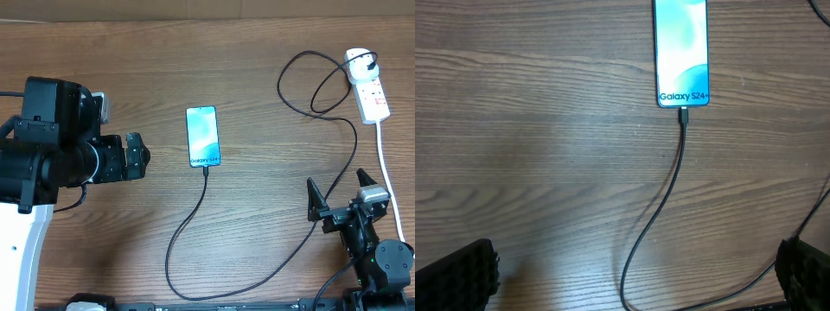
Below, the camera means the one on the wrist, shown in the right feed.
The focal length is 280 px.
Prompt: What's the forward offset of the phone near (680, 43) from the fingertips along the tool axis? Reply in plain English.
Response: The approach-axis offset between the TCP and the phone near (680, 43) is 0.333 m.

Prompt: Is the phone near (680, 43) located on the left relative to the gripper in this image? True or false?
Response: False.

